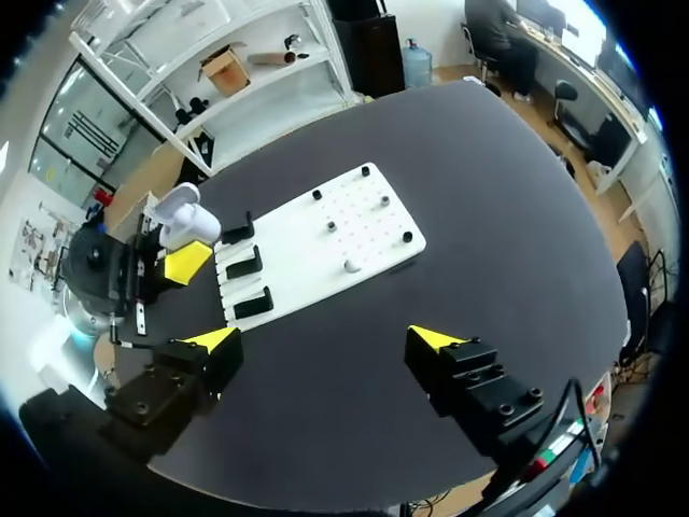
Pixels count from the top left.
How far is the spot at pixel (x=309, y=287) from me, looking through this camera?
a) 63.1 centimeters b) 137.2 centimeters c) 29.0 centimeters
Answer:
c) 29.0 centimeters
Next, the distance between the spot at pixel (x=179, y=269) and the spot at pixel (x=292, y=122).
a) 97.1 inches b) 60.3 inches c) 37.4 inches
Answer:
b) 60.3 inches
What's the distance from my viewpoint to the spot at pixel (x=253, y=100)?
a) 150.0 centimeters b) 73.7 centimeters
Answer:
a) 150.0 centimeters
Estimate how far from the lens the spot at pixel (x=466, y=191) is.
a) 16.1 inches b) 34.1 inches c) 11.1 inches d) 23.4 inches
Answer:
c) 11.1 inches
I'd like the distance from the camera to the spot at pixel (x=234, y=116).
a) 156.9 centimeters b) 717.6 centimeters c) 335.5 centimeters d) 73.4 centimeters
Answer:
a) 156.9 centimeters
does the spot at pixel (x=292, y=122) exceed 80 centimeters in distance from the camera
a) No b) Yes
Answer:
b) Yes
